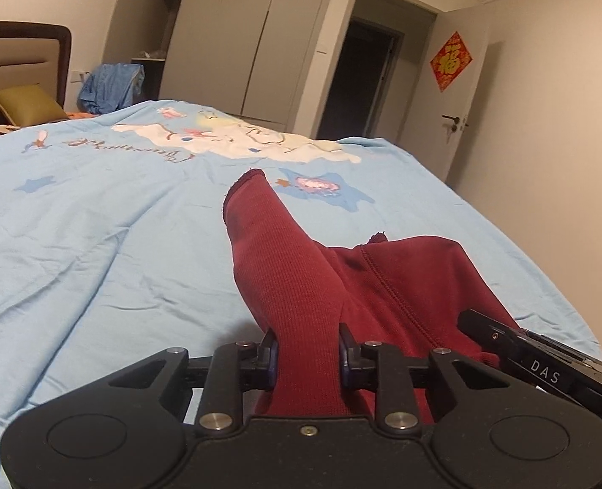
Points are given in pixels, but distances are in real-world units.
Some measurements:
Operator: How far are point (450, 152) and point (256, 141) from each other?
Robot: 1.57 m
Operator: For this image, determine the depth of point (450, 152).
Robot: 2.07 m
Operator: Compute the depth difference, point (439, 149) minus point (256, 141).
Robot: 1.02 m
